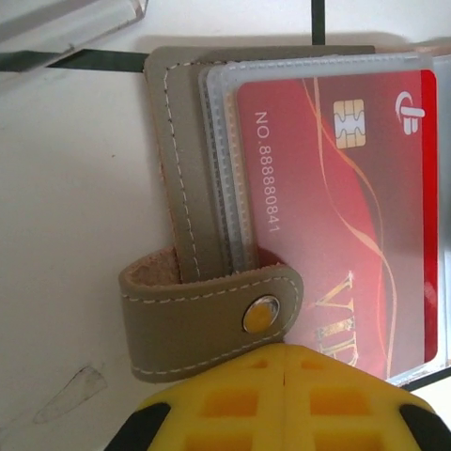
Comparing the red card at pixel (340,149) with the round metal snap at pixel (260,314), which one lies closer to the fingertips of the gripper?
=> The round metal snap
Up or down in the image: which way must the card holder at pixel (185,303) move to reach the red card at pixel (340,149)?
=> Up
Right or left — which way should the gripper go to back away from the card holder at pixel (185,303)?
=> Right
